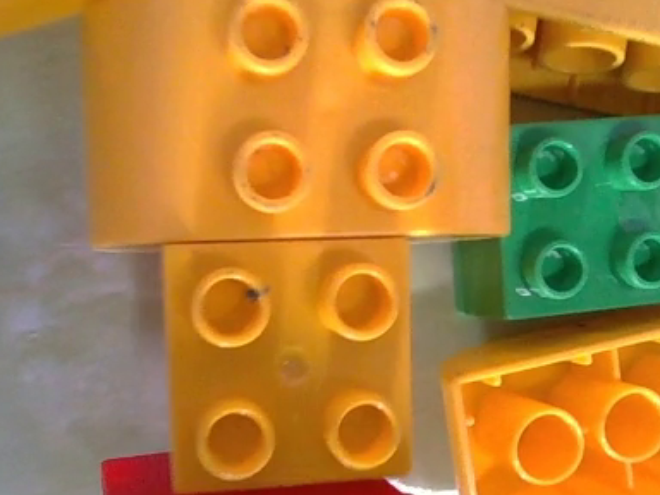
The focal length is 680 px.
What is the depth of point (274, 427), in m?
0.086
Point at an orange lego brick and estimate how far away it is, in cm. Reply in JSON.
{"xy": [258, 109], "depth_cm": 8.1}
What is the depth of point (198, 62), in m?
0.080
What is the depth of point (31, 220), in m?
0.116
